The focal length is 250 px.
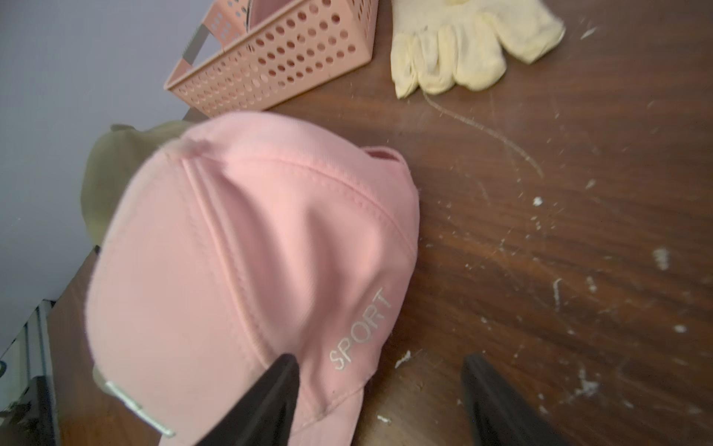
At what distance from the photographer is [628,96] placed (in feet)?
0.50

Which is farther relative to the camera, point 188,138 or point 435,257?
point 435,257

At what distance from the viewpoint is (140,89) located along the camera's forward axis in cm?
48.6

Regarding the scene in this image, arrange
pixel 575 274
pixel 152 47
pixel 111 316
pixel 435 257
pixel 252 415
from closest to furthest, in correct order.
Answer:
pixel 252 415 < pixel 111 316 < pixel 575 274 < pixel 435 257 < pixel 152 47

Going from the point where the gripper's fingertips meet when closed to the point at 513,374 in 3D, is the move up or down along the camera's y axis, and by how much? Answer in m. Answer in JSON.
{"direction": "down", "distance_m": 0.020}

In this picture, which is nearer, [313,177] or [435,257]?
[313,177]

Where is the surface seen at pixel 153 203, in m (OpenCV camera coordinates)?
(-0.085, -0.008, 0.098)

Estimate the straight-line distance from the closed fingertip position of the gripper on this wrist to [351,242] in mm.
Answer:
48

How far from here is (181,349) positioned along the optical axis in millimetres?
96

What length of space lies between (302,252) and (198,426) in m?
0.08

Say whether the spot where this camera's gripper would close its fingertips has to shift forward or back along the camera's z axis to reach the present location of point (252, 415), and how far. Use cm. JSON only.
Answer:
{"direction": "back", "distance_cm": 3.2}

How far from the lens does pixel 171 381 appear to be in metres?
0.10

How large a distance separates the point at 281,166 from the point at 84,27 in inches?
23.85

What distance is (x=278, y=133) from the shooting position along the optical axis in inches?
4.47

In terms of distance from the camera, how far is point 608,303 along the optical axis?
4.75 inches

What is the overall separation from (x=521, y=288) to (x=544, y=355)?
0.103 ft

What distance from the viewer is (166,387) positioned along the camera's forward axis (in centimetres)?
10.1

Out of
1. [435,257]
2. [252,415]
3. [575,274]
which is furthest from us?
[435,257]

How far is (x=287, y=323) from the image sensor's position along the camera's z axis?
0.328 ft

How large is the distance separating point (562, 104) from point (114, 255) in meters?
0.26

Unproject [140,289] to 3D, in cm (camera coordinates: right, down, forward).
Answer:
(-8.8, 2.3, 9.6)

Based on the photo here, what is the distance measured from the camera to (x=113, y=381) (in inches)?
4.08

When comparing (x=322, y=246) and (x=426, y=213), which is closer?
(x=322, y=246)

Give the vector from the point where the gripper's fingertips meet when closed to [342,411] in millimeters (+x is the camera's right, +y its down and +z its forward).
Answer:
(-14, 41, 36)

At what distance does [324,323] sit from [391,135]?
0.17 m

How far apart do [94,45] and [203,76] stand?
0.982ft

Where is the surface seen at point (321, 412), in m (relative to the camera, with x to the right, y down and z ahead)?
(-0.024, 0.089, 0.126)
